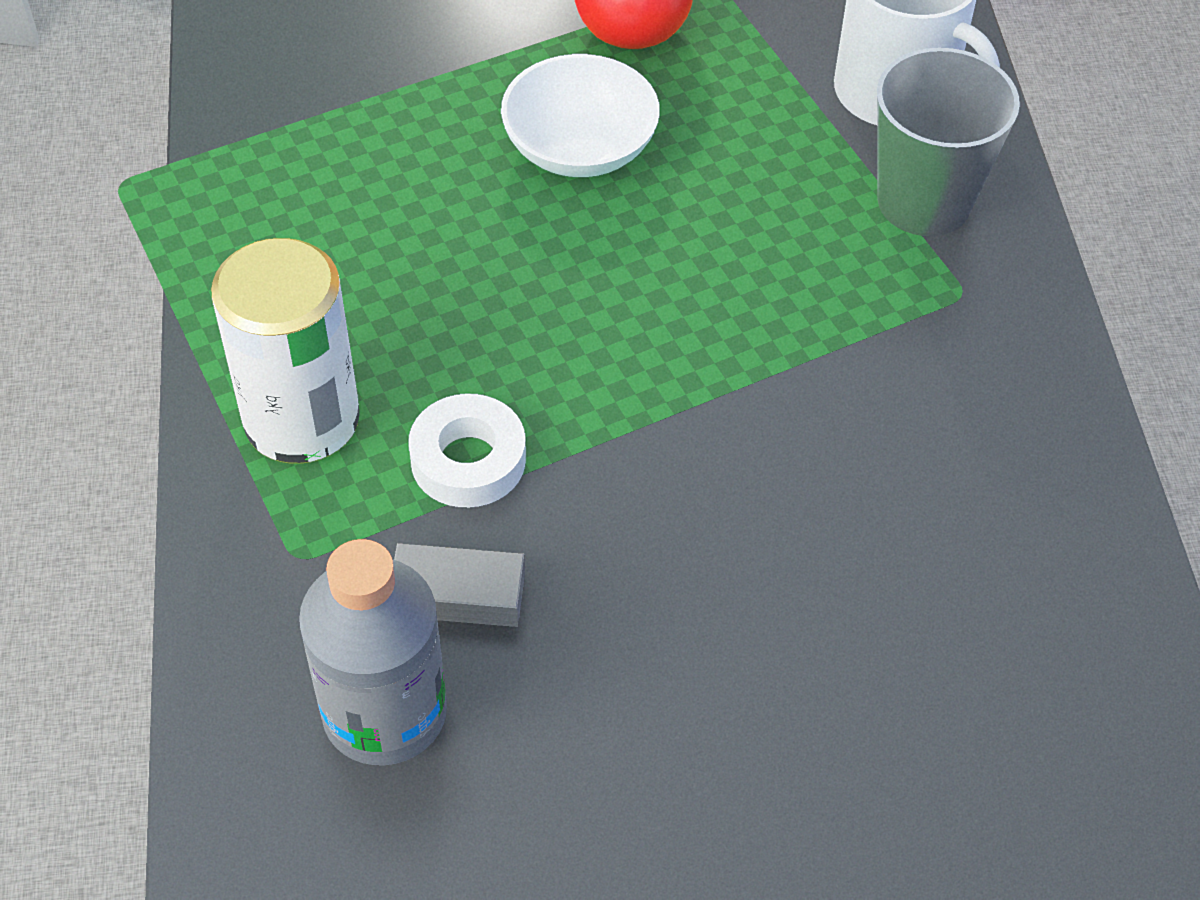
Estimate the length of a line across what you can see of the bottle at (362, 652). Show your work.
Physical size ≈ 6.2 cm
Endpoints: (308, 660), (439, 643)
Apparent size = √((439 - 308)² + (660 - 643)²) = 132 px
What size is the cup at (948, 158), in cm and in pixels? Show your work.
Physical size ≈ 11.1 cm
Endpoints: (948, 48), (948, 232)
Apparent size = 232 - 48 = 184 px
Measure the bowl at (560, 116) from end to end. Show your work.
Physical size ≈ 9.9 cm
Endpoints: (502, 116), (658, 116)
Apparent size = 658 - 502 = 156 px
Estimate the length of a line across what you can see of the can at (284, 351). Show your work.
Physical size ≈ 6.4 cm
Endpoints: (228, 365), (347, 336)
Apparent size = √((347 - 228)² + (365 - 336)²) = 122 px
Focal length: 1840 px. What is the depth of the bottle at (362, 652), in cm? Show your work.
Depth = focal length × physical size / apparent size = 1840 × 6.2 / 132 = 86.4 cm
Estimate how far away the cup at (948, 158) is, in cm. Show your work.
Depth = focal length × physical size / apparent size = 1840 × 11.1 / 184 = 111.0 cm
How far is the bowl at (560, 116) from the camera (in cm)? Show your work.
Depth = focal length × physical size / apparent size = 1840 × 9.9 / 156 = 116.8 cm
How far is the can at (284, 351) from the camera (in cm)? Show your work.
Depth = focal length × physical size / apparent size = 1840 × 6.4 / 122 = 96.5 cm
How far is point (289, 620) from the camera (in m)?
0.98
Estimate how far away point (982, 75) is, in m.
1.11
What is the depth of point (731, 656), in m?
0.97
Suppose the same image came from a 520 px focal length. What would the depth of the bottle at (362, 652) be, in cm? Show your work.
Depth = focal length × physical size / apparent size = 520 × 6.2 / 132 = 24.4 cm
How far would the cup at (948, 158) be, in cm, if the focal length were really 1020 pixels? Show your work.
Depth = focal length × physical size / apparent size = 1020 × 11.1 / 184 = 61.5 cm
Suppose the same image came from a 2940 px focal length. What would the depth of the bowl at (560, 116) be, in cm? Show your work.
Depth = focal length × physical size / apparent size = 2940 × 9.9 / 156 = 186.6 cm
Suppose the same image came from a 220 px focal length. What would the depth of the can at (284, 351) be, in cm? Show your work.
Depth = focal length × physical size / apparent size = 220 × 6.4 / 122 = 11.5 cm
